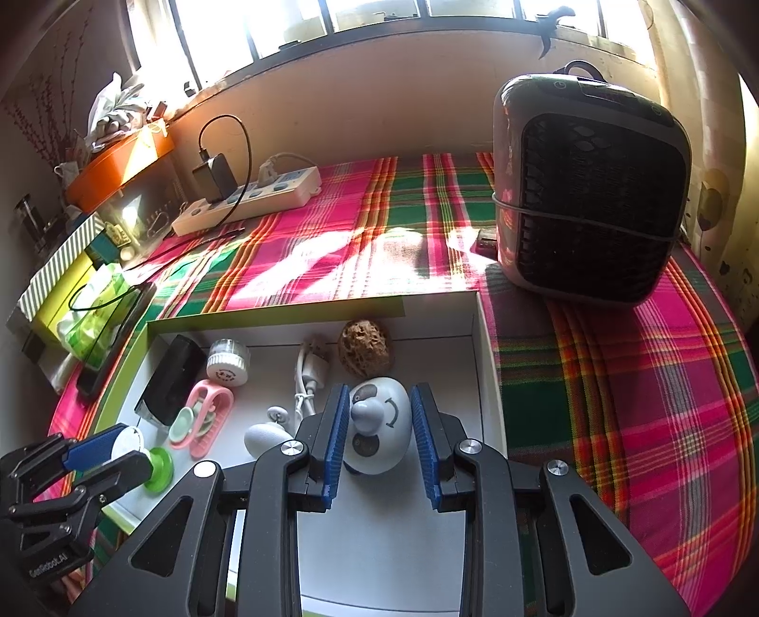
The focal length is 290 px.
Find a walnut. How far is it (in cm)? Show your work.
Location: (365, 350)
Edges: (338, 352), (390, 346)
Size in pixels = √((390 - 338)² + (352 - 346)²) = 52 px
Actual size ≈ 2.6 cm
Depth = focal length · actual size / size in pixels = 290 · 2.6 / 52 = 14.5 cm
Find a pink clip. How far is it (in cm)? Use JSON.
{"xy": [214, 395], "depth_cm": 14.3}
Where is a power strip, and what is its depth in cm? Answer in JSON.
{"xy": [293, 189], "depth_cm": 30.6}
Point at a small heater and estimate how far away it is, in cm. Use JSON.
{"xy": [591, 161], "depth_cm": 9.1}
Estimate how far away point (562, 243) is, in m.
0.127
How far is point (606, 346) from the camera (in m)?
0.132
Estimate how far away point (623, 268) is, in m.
0.116
